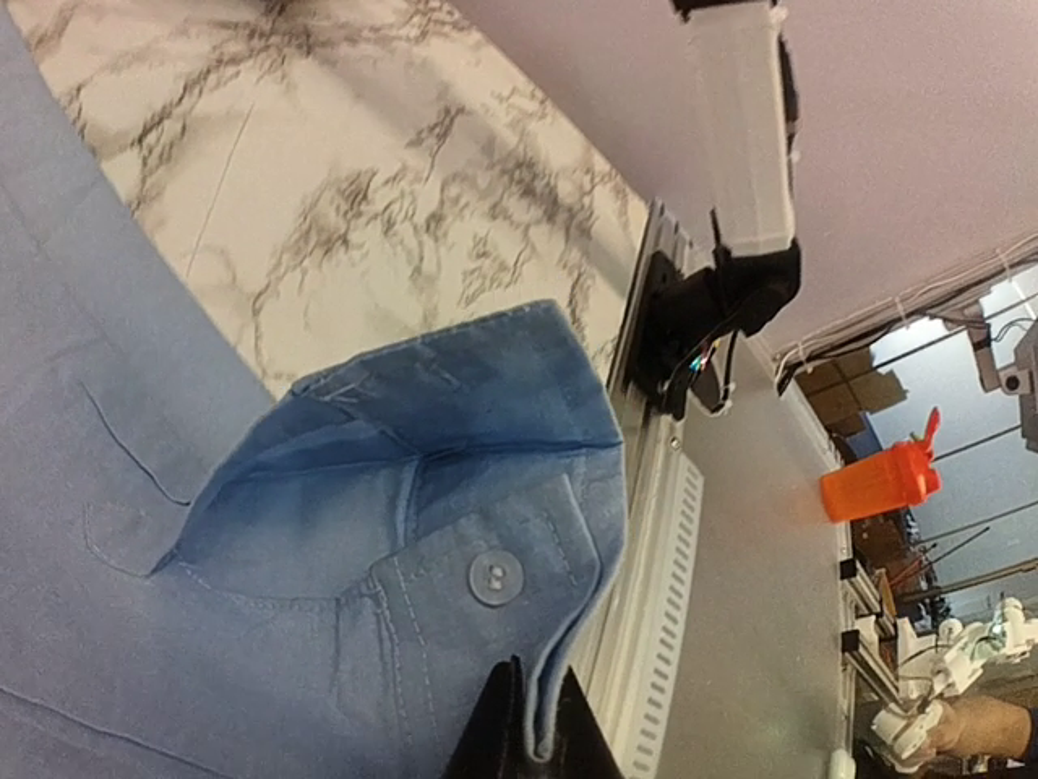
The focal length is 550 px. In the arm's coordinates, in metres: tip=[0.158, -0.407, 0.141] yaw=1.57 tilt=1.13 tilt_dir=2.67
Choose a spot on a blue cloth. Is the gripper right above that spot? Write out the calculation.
Blue cloth: at (265, 609)
Going straight down, the gripper lands at: (320, 672)
Offset right in the image ≈ -0.019 m
Offset up in the image ≈ 0.020 m
Image right, in the arm's axes = (cos(yaw), sin(yaw)) = (cos(1.57), sin(1.57)) = (0.001, 1.000)
Image up, in the arm's axes = (-sin(yaw), cos(yaw)) = (-1.000, 0.001)
Move = offset right × image right + offset up × image up = -0.019 × (0.001, 1.000) + 0.020 × (-1.000, 0.001) = (-0.020, -0.019) m
Target = tip + move = (0.158, -0.407) + (-0.020, -0.019) = (0.138, -0.426) m
Length of the move = √((-0.020)² + (-0.019)²) = 0.028 m
Lined up (within 0.02 m)? 0.028 ≥ 0.02, so no
